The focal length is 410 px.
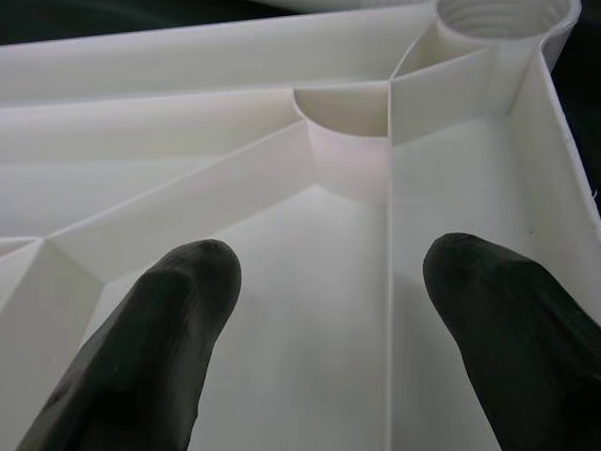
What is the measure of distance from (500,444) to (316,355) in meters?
0.055

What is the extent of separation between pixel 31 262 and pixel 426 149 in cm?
14.8

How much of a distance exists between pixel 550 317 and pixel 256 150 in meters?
0.107

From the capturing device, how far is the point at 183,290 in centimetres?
7.1

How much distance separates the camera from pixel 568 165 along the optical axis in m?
0.115

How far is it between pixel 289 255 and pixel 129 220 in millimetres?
58

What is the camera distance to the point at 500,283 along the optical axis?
0.071 metres

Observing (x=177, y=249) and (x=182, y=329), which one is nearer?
(x=182, y=329)

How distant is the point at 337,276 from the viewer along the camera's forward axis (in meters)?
0.136

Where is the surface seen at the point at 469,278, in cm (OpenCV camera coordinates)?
(3.3, 1.0, 8.1)

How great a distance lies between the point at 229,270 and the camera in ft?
0.302

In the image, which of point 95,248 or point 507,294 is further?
point 95,248

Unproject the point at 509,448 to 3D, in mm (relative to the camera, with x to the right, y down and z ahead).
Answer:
(35, 37, 68)

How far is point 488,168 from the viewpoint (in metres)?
0.151

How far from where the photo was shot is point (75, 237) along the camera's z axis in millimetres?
142

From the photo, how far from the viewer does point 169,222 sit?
148 millimetres

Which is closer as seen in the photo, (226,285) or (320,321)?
(226,285)
